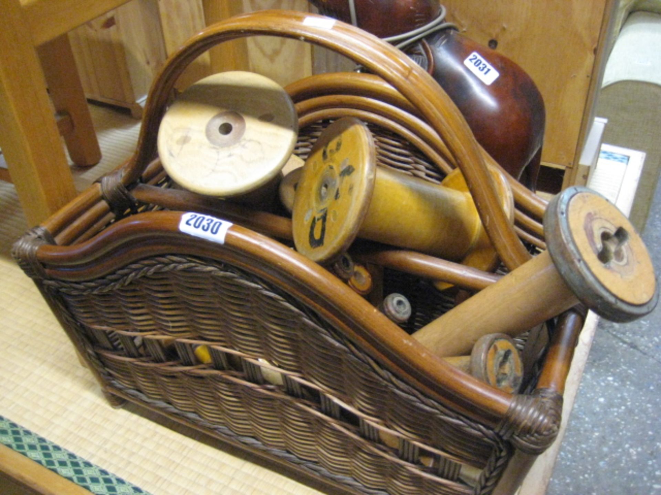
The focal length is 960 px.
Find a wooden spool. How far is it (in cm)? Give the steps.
Position in the image: (558, 278)
Edges: (423, 343), (639, 236)
Size in pixels = √((639 - 423)² + (343 - 236)²) = 241 px
Real size ≈ 17.8 cm
Depth = focal length × real size / size in pixels = 960 × 17.8 / 241 = 70.9 cm
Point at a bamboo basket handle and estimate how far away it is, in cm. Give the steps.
Position in the image: (369, 60)
Edges: (188, 43), (528, 255)
Size in pixels = √((528 - 188)² + (255 - 43)²) = 401 px
Real size ≈ 31.5 cm
Depth = focal length × real size / size in pixels = 960 × 31.5 / 401 = 75.4 cm
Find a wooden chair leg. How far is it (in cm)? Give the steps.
Position in the image: (70, 99)
Edges: (51, 40), (90, 165)
Size in pixels = √((90 - 51)² + (165 - 40)²) = 131 px
Real size ≈ 18.0 cm
Depth = focal length × real size / size in pixels = 960 × 18.0 / 131 = 131.9 cm
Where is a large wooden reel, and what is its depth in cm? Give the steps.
Position in the image: (385, 205)
Edges: (291, 185), (510, 214)
Size in pixels = √((510 - 291)² + (214 - 185)²) = 221 px
Real size ≈ 18.5 cm
Depth = focal length × real size / size in pixels = 960 × 18.5 / 221 = 80.4 cm
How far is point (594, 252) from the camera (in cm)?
67.8
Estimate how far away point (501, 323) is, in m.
0.76
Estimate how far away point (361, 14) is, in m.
1.03
